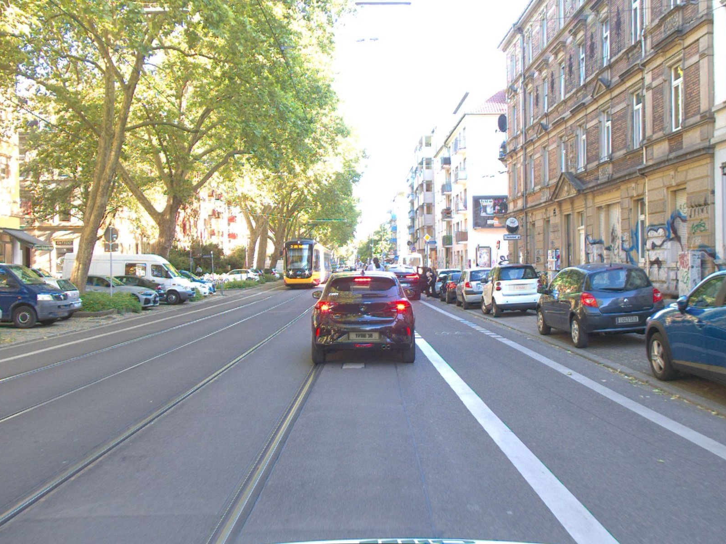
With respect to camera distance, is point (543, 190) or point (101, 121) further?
point (543, 190)

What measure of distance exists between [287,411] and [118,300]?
73.0 ft

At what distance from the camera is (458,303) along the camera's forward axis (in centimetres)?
3010

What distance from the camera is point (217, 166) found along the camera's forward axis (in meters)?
50.8

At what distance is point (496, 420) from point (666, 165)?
19006 mm

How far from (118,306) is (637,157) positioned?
20242 millimetres

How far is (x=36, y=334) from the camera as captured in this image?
20.8 m

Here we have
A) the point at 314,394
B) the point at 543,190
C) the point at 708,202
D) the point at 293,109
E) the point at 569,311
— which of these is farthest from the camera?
the point at 543,190

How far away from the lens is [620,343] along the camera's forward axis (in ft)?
45.3

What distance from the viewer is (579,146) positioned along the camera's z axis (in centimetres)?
3381

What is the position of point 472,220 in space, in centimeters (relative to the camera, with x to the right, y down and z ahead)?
(980, -442, 6517)

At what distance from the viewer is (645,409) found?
8.18 meters

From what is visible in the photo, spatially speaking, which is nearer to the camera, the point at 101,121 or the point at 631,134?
the point at 631,134

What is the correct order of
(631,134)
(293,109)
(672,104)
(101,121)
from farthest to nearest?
(101,121) > (293,109) > (631,134) > (672,104)

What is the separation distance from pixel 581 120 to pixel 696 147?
11.8m

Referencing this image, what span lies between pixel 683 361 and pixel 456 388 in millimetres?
2948

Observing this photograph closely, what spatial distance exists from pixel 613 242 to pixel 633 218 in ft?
10.0

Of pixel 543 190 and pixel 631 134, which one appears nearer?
pixel 631 134

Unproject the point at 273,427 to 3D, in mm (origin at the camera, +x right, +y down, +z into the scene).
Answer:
(-888, 1474, 7322)

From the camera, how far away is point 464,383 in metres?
9.81

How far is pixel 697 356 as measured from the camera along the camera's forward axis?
9.11 metres

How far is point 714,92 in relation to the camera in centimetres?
2099

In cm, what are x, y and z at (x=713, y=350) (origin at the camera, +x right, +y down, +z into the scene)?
(415, 89, 858)
